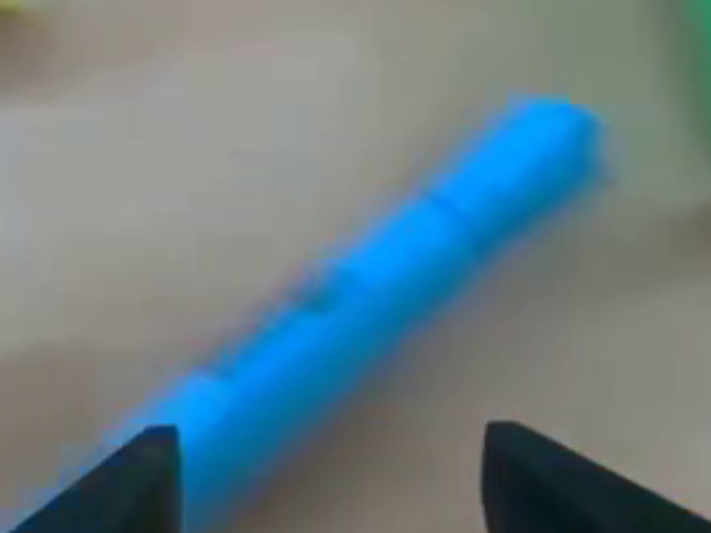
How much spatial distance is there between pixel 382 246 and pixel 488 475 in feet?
0.16

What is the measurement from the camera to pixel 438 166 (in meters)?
0.16

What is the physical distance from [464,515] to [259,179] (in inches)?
2.70

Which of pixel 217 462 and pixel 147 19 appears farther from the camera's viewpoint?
pixel 147 19

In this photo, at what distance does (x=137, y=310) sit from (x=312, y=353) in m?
0.03

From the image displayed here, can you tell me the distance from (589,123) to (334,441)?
0.236 feet

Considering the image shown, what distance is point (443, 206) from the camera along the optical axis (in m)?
0.15

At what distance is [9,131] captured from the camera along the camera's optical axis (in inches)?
6.00

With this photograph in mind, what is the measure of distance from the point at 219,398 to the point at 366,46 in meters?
0.07

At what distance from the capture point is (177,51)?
6.21 inches

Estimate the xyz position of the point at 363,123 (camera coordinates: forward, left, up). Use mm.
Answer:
(159, -1, 25)

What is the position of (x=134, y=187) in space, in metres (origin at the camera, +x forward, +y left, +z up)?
(0.153, 0.040, 0.014)

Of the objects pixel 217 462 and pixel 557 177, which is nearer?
pixel 217 462

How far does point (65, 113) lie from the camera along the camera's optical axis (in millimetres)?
154

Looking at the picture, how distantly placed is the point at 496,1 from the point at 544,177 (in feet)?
0.12

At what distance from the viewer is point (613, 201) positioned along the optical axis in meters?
0.16

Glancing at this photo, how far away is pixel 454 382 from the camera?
0.15 metres

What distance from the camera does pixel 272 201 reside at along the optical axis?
0.15m

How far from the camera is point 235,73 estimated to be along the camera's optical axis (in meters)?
0.16

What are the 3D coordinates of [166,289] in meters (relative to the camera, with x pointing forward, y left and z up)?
(0.150, 0.033, -0.004)
